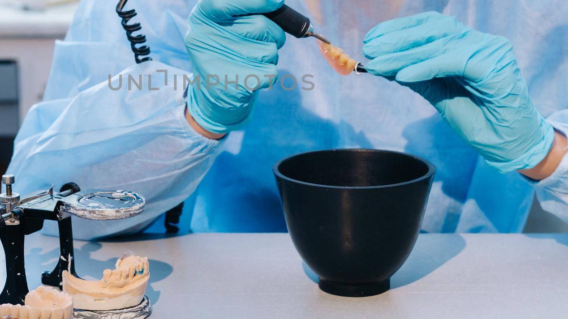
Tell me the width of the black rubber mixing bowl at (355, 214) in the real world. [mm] 116 mm
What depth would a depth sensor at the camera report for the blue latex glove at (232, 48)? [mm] 937 mm
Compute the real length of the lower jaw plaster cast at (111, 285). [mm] 60 mm
